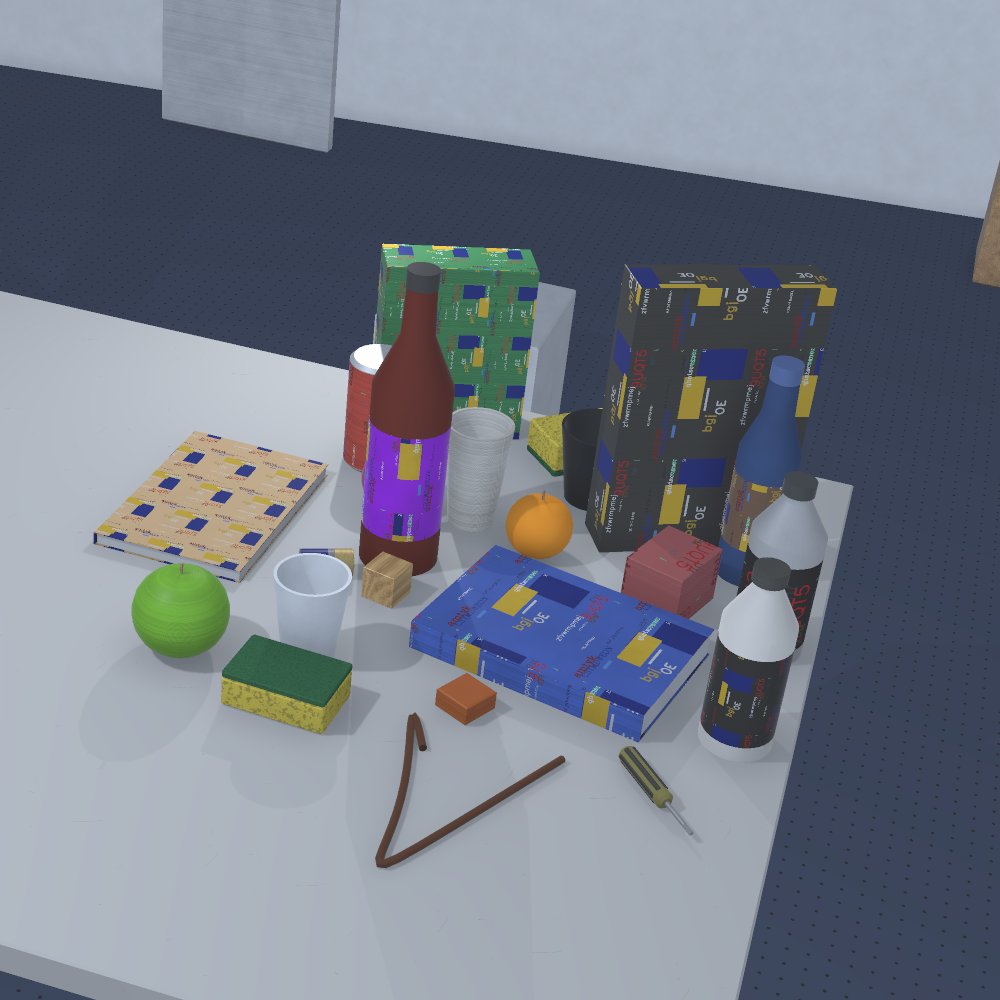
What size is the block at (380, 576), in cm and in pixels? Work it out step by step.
True span ≈ 4.9 cm
Edge pixels: (363, 570), (410, 589)
Span in pixels = √((410 - 363)² + (589 - 570)²) = 51 px
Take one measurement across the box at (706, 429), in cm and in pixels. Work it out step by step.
True span ≈ 27.5 cm
Edge pixels: (691, 534), (732, 265)
Span in pixels = √((732 - 691)² + (534 - 265)²) = 272 px
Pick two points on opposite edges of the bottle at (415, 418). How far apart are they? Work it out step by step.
True span ≈ 7.4 cm
Edge pixels: (369, 413), (451, 422)
Span in pixels = √((451 - 369)² + (422 - 413)²) = 82 px
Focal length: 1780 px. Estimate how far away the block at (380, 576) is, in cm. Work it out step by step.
Distance from the camera = focal length × true span / span in pixels = 1780 × 4.9 / 51 = 171.0 cm
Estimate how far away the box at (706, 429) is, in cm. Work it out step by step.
Distance from the camera = focal length × true span / span in pixels = 1780 × 27.5 / 272 = 180.0 cm
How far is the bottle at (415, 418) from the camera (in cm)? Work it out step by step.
Distance from the camera = focal length × true span / span in pixels = 1780 × 7.4 / 82 = 160.6 cm
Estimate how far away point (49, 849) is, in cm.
132.8
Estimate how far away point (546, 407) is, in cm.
347.9
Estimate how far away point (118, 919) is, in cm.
127.5
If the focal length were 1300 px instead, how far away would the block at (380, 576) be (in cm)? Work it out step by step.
Distance from the camera = focal length × true span / span in pixels = 1300 × 4.9 / 51 = 124.9 cm
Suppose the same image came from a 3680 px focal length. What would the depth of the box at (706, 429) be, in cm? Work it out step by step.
Distance from the camera = focal length × true span / span in pixels = 3680 × 27.5 / 272 = 372.1 cm
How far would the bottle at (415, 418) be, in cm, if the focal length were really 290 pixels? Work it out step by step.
Distance from the camera = focal length × true span / span in pixels = 290 × 7.4 / 82 = 26.2 cm
